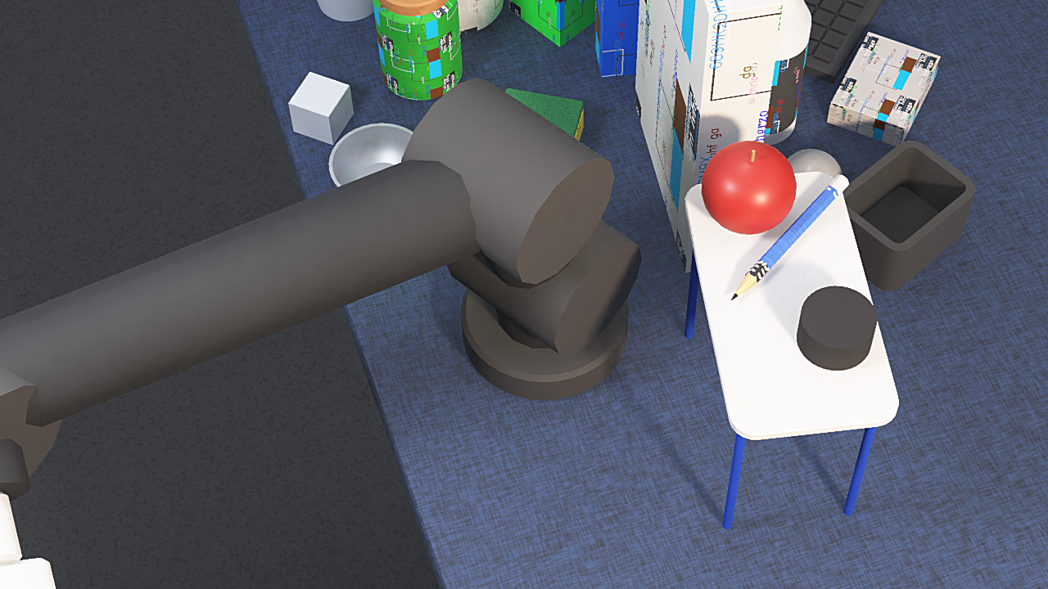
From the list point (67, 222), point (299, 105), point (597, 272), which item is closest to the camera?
point (597, 272)

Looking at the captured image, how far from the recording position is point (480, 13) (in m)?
1.643

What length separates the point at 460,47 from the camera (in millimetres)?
1604

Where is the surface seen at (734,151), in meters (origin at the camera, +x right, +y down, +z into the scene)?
(0.148, -0.101, 1.284)

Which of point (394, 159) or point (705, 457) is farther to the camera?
point (394, 159)

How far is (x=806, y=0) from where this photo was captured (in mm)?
1657

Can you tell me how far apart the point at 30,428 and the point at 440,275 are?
408 mm

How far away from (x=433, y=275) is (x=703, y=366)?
23.7 centimetres

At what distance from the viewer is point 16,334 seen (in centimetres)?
120.1

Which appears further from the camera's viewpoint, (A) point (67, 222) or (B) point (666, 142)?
(A) point (67, 222)

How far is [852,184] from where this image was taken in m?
1.487

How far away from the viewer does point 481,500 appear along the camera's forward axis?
1.392 meters

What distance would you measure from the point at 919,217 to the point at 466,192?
48.2 centimetres

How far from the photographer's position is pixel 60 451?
2218 millimetres

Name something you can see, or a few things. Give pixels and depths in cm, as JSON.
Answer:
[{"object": "cube", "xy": [321, 108], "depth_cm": 156.6}, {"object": "cap", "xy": [836, 328], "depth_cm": 123.5}]

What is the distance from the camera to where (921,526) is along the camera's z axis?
1.373 meters

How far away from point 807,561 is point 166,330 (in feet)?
1.655

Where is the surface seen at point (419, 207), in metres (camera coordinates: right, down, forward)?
(-0.070, -0.059, 1.223)
